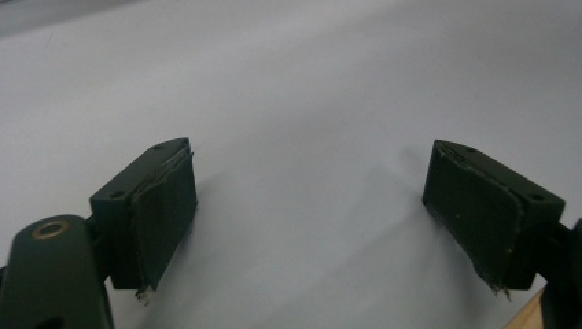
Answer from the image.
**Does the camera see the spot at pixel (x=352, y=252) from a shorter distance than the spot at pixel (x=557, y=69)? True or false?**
True

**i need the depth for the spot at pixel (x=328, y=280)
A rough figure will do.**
Approximately 9 cm

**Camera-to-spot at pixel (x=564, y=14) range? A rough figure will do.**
Approximately 17 cm

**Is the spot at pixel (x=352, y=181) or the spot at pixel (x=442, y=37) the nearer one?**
The spot at pixel (x=352, y=181)

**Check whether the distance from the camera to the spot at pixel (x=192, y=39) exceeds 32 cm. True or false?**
False

